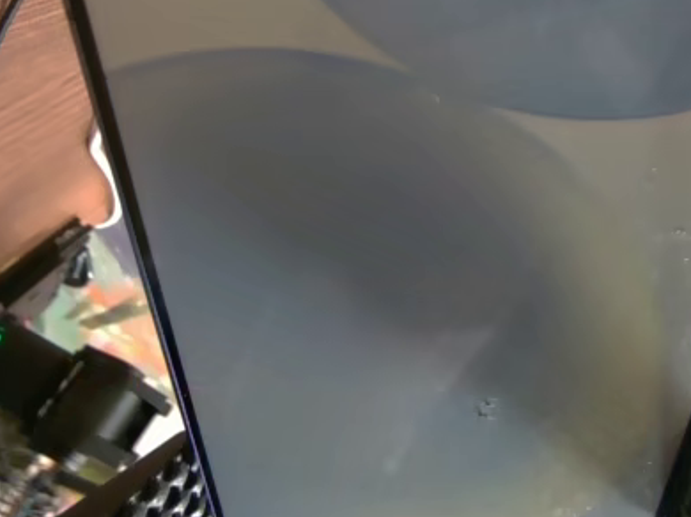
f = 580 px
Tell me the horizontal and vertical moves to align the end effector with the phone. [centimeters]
Right: 0.5 cm, up: 5.6 cm
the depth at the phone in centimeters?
~6.5 cm
